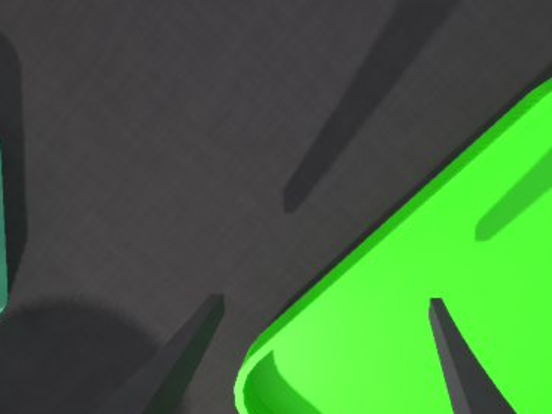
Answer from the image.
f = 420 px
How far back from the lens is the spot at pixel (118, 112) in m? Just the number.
0.17
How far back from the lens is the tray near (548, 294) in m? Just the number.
0.15
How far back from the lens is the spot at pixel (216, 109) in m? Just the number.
0.16
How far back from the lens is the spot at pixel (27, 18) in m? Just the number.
0.16
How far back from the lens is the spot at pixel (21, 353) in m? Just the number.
0.22
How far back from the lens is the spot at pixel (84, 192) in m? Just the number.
0.18
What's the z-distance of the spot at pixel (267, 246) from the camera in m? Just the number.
0.17
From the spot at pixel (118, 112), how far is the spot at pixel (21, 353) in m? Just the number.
0.12
